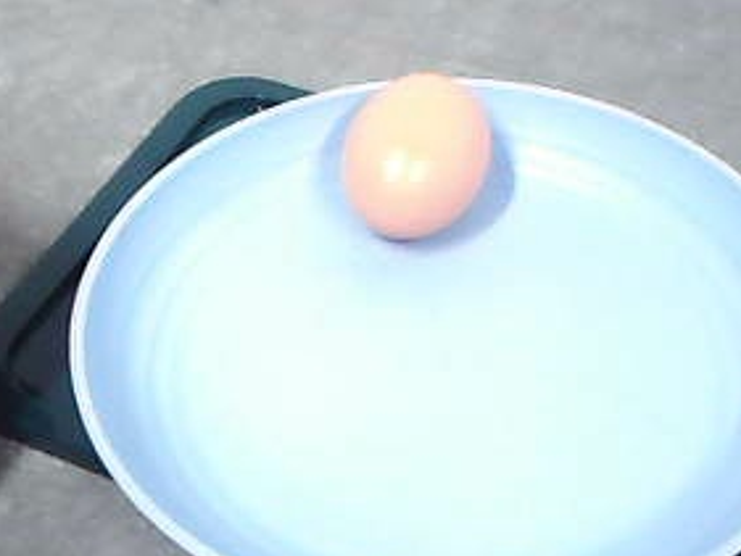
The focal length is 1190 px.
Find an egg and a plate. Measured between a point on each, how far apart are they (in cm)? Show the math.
Egg: pixel (415, 156), depth ≈ 34.2 cm
Plate: pixel (531, 415), depth ≈ 32.2 cm
Gap in the image plane ≈ 7.9 cm
Depth gap = 34.2 - 32.2 = 2.0 cm
Distance = sqrt(gap in the image plane^2 + depth gap^2) = sqrt(7.9^2 + 2.0^2) = 8.1 cm
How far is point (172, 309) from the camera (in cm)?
34.2
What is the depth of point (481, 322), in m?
0.344
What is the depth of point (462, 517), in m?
0.301
